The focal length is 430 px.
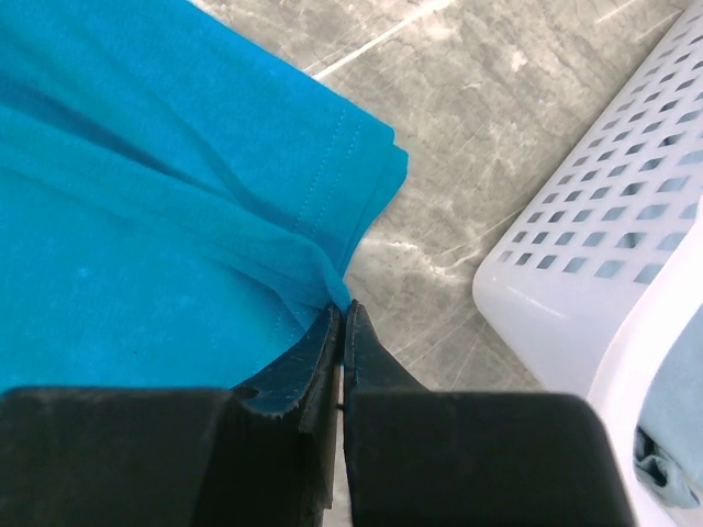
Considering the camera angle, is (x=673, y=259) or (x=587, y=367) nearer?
(x=673, y=259)

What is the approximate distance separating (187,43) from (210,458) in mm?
136

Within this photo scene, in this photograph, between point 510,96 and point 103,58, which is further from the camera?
point 510,96

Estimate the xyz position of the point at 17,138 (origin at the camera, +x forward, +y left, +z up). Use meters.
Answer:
(0.123, 0.099, 0.035)

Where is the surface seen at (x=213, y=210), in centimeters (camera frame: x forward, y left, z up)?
(14.2, 4.8, 1.7)

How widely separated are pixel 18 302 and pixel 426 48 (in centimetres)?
16.7

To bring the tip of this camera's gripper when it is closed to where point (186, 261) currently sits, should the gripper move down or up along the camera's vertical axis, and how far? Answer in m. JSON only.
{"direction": "up", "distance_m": 0.018}

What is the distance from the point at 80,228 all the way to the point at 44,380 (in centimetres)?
5.3

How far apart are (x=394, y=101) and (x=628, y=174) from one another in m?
0.086

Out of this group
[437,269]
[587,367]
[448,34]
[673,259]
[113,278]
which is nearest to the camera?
[673,259]

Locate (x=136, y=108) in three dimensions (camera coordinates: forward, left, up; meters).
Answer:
(0.132, 0.069, 0.047)

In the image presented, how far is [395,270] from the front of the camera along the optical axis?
0.182 metres

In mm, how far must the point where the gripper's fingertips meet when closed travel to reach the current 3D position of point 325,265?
19

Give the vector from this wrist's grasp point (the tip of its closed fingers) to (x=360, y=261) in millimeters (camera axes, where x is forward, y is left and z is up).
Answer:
(26, -6, 18)

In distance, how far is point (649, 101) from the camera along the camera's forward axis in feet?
0.549

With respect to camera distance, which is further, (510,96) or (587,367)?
(510,96)

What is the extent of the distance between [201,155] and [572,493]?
0.459 ft

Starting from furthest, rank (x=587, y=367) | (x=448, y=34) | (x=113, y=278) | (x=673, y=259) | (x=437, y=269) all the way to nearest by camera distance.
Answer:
(x=437, y=269) > (x=448, y=34) > (x=113, y=278) > (x=587, y=367) > (x=673, y=259)

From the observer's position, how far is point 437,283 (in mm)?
192

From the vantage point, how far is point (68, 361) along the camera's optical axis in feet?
0.471

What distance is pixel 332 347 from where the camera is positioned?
104 mm

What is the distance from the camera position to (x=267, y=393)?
2.96 inches

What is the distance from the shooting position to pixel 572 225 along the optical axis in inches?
5.86

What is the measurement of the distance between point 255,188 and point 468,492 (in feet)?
0.438

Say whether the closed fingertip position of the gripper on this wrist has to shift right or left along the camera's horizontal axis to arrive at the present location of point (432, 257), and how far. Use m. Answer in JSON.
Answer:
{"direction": "right", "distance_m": 0.037}

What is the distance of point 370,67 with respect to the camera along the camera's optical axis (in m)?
0.159

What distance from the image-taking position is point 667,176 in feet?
0.412
